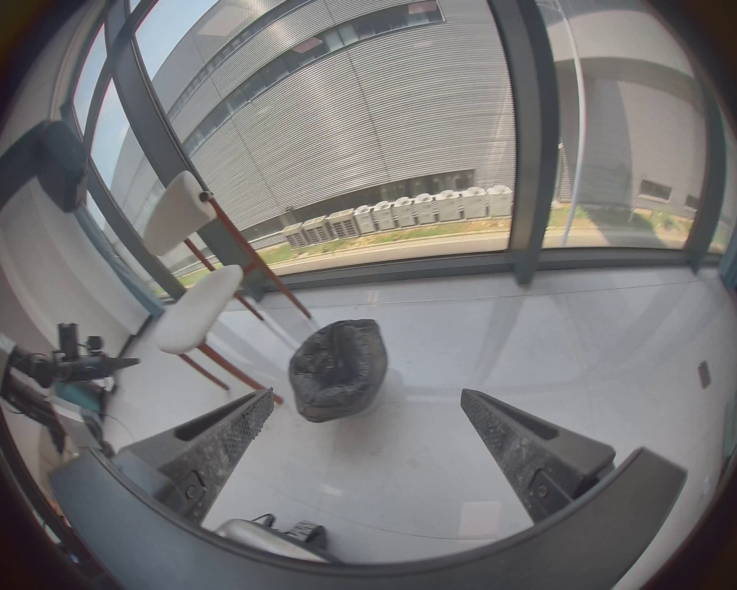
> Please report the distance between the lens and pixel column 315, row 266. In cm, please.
114.0
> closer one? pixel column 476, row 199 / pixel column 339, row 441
pixel column 339, row 441
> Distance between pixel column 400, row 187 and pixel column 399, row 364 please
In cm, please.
66.6
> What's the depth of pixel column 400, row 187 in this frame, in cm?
72.4
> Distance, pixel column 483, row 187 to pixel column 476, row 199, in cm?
5.4
